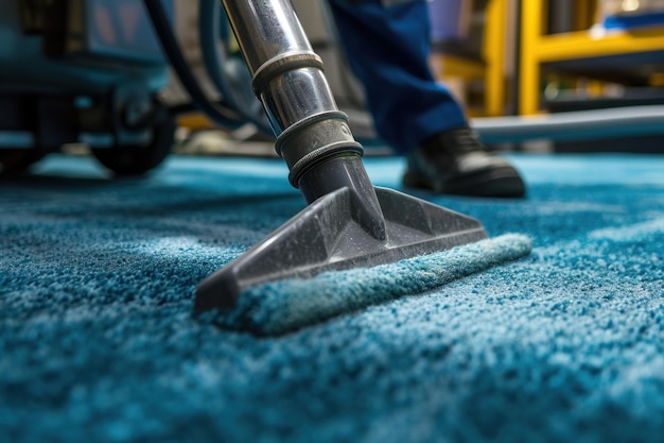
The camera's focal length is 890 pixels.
- depth reading for the ribbed hose coupling at pixel (315, 142): 0.85 meters
- object width the machine wheel at pixel (140, 153): 0.06 meters
- width of the black shoe in scene: 0.11 meters
- approx. length of the ribbed hose coupling at pixel (315, 142): 0.07 meters
- farthest of the black shoe and the machine wheel at pixel (140, 153): the machine wheel
